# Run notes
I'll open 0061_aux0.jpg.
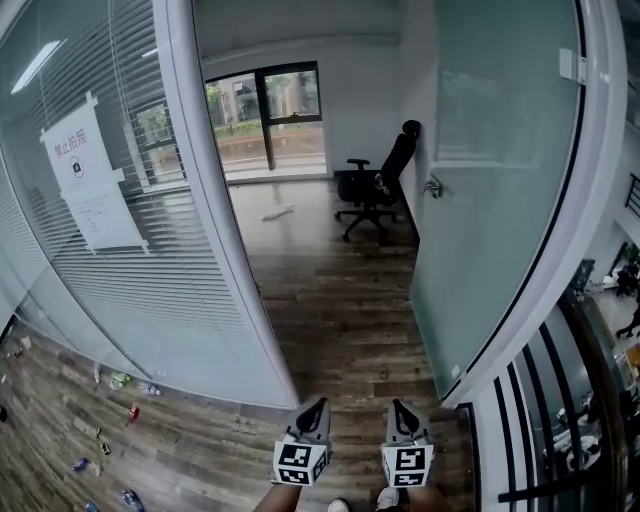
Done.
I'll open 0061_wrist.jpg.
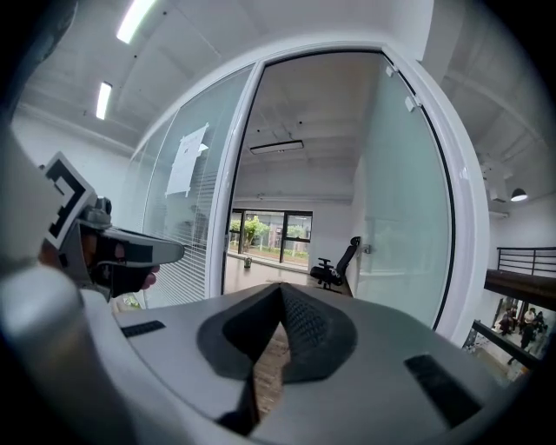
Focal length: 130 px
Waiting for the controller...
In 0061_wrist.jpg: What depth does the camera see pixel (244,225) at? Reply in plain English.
I'd say 476cm.

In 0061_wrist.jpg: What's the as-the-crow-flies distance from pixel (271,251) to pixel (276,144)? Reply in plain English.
Just about 314cm.

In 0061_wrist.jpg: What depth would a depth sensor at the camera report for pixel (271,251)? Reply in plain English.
About 425cm from the camera.

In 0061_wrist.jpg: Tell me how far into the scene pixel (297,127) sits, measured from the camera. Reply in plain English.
251cm, roughly.

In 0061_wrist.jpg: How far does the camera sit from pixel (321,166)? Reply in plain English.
The depth is 348cm.

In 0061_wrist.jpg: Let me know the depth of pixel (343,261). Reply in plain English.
Its depth is about 206cm.

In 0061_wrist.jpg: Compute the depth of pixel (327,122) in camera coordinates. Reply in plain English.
Roughly 225cm.

